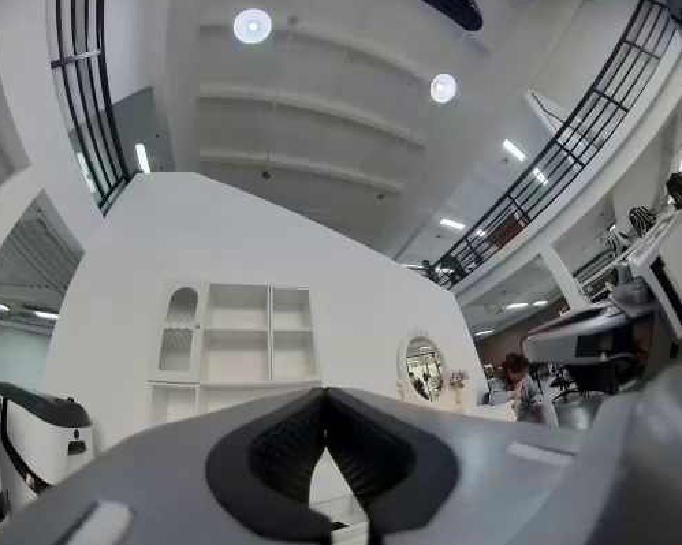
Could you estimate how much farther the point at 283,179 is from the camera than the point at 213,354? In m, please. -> 3.95 m
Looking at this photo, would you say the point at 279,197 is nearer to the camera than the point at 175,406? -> no
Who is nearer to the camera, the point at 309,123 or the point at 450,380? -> the point at 450,380
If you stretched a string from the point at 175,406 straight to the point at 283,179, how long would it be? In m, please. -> 5.37 m
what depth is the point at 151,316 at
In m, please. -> 1.10 m
